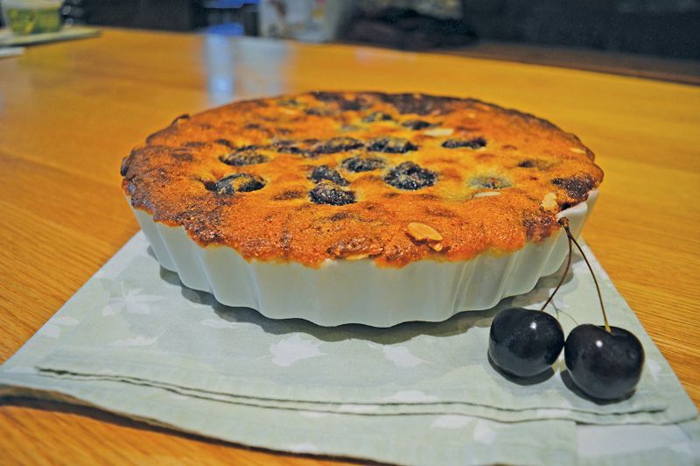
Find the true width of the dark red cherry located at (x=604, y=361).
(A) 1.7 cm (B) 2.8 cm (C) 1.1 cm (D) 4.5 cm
B
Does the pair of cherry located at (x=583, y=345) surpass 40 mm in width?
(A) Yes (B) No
A
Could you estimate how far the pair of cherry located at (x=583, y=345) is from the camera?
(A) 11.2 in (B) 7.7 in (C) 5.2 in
A
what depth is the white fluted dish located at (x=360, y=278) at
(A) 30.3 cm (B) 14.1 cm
A
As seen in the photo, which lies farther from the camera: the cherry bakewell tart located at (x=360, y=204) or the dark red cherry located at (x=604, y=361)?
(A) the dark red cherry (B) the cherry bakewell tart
B
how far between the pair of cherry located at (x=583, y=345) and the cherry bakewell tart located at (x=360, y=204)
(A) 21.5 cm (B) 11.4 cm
B
